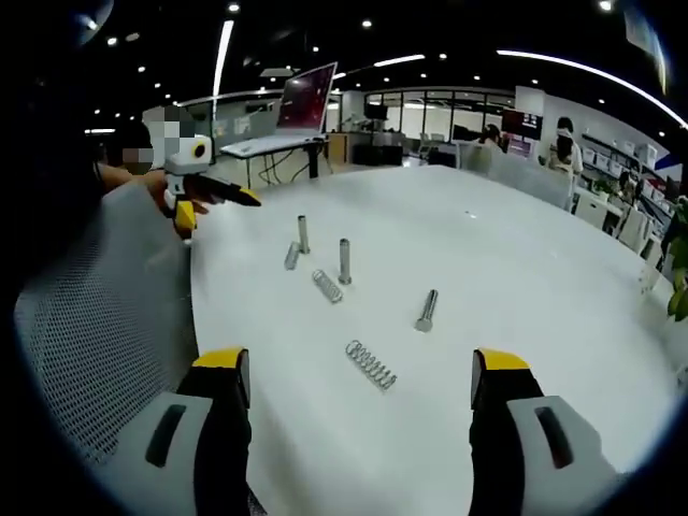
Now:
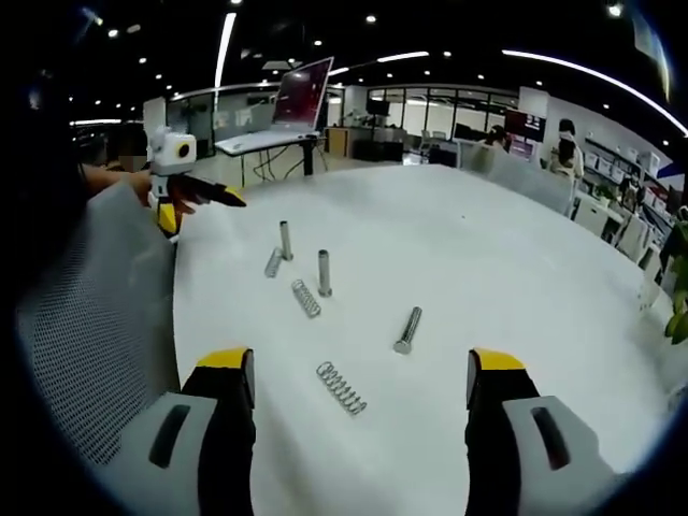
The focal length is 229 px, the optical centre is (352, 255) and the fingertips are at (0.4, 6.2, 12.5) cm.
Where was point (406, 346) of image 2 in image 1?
[428, 323]
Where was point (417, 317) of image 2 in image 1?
[434, 298]
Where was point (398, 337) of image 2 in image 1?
[418, 316]
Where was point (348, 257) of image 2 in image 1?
[364, 249]
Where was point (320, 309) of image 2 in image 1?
[342, 294]
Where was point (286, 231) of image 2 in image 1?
[304, 226]
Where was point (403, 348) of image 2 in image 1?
[424, 325]
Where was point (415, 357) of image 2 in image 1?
[434, 334]
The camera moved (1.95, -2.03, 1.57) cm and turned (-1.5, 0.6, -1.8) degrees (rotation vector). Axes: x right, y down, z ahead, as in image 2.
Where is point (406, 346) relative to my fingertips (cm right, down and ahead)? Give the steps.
Same point in image 1: (428, 323)
Lens distortion: small
With the camera's turn undone = (428, 323) rotated by (1.5, -0.6, 1.8) degrees = (423, 319)
Disparity in y = 319 - 346 = -27 px
Pixels from centre = 319 - 255 = 64 px
Depth = (focal length * move down - pixels from centre * move ahead) / disparity = (229 * (-2.03) - 64 * 1.57) / (-27) = (-464.87 - 100.48) / (-27) = -565.35 / (-27) = 20.9 cm
Right of the camera ≈ 5.4 cm
Down from the camera ≈ 9.0 cm
From the fingertips = (right, down, depth) - fingertips = (5.4, 9.0, 20.9) - (0.4, 6.2, 12.5) = (5.0, 2.8, 8.4) cm
Between the fingers? no
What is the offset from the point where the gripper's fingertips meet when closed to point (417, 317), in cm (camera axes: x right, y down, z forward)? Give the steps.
Same point in image 1: (434, 298)
Lens distortion: small
With the camera's turn undone = (434, 298) rotated by (1.5, -0.6, 1.8) degrees = (430, 294)
Disparity in y = 294 - 317 = -23 px
Pixels from centre = 294 - 255 = 39 px
Depth = (focal length * move down - pixels from centre * move ahead) / disparity = (229 * (-2.03) - 39 * 1.57) / (-23) = (-464.87 - 61.23) / (-23) = -526.1 / (-23) = 22.9 cm
Right of the camera ≈ 6.8 cm
Down from the camera ≈ 6.5 cm
From the fingertips = (right, down, depth) - fingertips = (6.8, 6.5, 22.9) - (0.4, 6.2, 12.5) = (6.4, 0.3, 10.4) cm
Between the fingers? no
